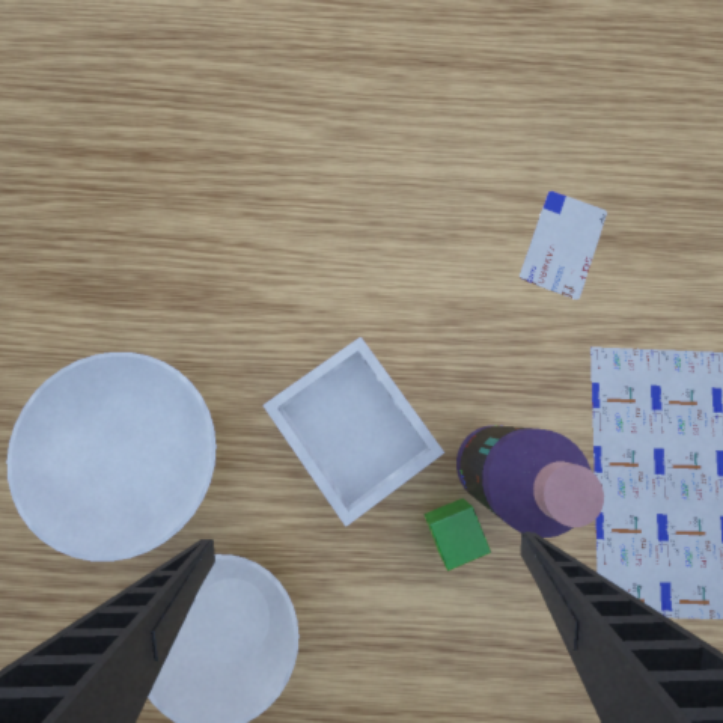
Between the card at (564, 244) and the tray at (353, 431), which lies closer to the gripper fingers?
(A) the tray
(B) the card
A
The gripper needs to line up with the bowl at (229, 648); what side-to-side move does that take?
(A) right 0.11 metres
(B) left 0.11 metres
B
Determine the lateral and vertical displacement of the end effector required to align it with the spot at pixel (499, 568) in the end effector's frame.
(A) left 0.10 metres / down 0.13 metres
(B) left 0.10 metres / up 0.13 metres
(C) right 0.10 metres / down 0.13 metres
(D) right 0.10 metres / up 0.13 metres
C
